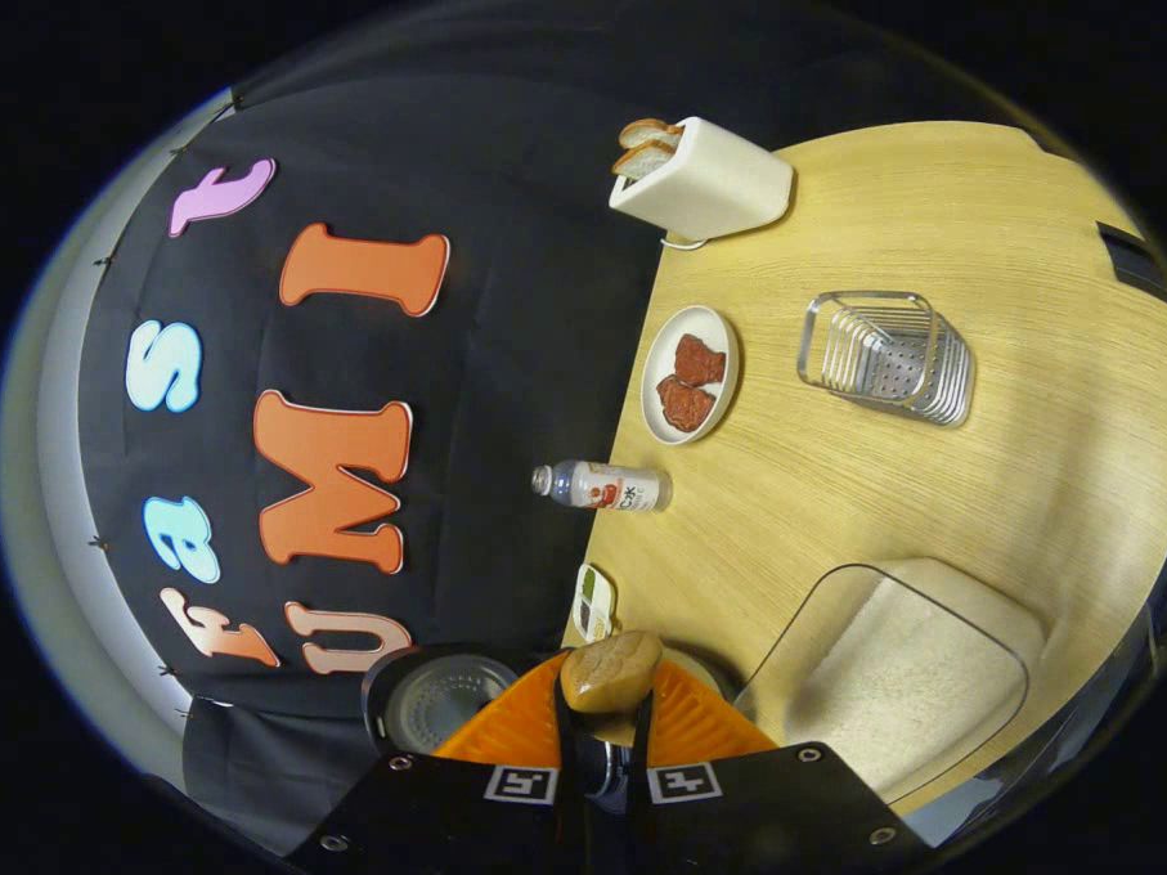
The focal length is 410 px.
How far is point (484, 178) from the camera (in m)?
0.52
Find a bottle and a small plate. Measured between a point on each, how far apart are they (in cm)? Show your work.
Bottle: pixel (605, 487), depth ~ 52.0 cm
Small plate: pixel (687, 376), depth ~ 52.5 cm
Difference across the image ~ 19.8 cm
Depth difference = 52.5 - 52.0 = 0.5 cm
Distance = sqrt(difference across the image**2 + depth difference**2) = sqrt(19.8**2 + 0.5**2) = 19.8 cm
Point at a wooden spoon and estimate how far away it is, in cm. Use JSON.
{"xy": [610, 672], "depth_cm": 10.6}
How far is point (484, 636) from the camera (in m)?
0.90
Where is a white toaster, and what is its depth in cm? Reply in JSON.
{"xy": [704, 187], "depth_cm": 32.8}
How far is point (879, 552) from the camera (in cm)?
25.8
